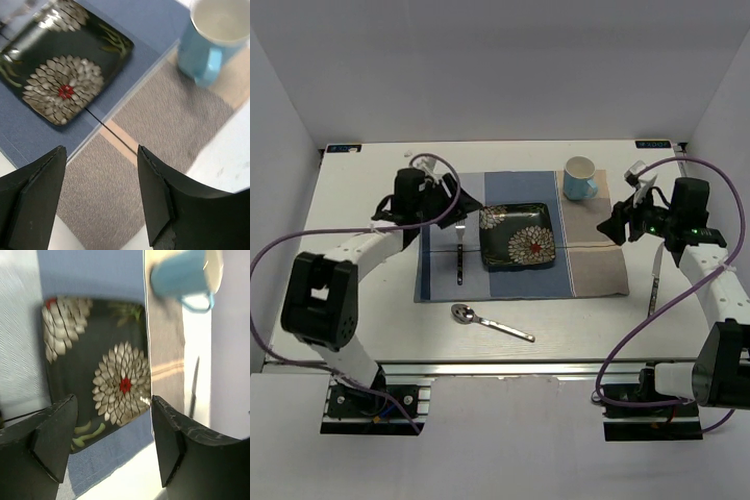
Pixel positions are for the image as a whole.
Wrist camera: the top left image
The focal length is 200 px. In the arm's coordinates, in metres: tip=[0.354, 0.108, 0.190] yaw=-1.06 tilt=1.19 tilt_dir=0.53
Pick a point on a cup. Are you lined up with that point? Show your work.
Cup: at (217, 36)
Where the gripper would land if lowered vertically: (111, 172)
Offset right in the image ≈ 0.135 m
Offset up in the image ≈ 0.157 m
Image right, in the arm's axes = (cos(yaw), sin(yaw)) = (cos(-1.06), sin(-1.06)) = (0.489, -0.872)
Image up, in the arm's axes = (-sin(yaw), cos(yaw)) = (0.872, 0.489)
Move = offset right · image right + offset up · image up = 0.135 · (0.489, -0.872) + 0.157 · (0.872, 0.489) = (0.203, -0.041) m
New position = tip + move = (0.354, 0.108) + (0.203, -0.041) = (0.557, 0.067) m
Distance to move = √(0.203² + (-0.041)²) = 0.207 m
Lined up (within 0.02 m)? 0.207 ≥ 0.02, so no
